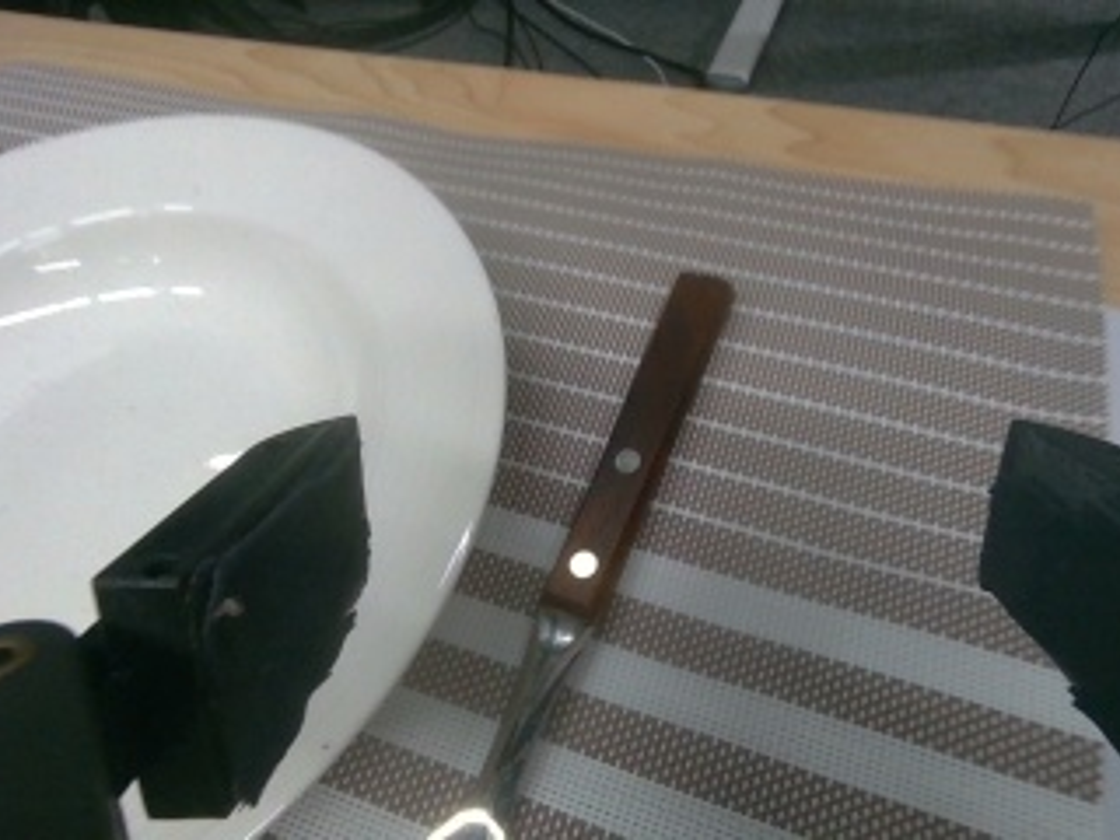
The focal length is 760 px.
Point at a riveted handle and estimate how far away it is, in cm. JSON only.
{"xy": [694, 316], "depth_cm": 19.8}
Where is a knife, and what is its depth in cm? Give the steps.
Location: (575, 600)
Edges: (560, 552), (617, 577)
Span in the image = √((617 - 560)² + (577 - 552)²) = 62 px
Real span ≈ 1.4 cm
Depth = focal length · real span / span in the image = 760 · 1.4 / 62 = 17.2 cm
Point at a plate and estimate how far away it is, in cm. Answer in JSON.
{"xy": [169, 288], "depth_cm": 21.2}
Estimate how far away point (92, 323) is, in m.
0.21
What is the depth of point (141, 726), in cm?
6.4
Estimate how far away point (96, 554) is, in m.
0.18
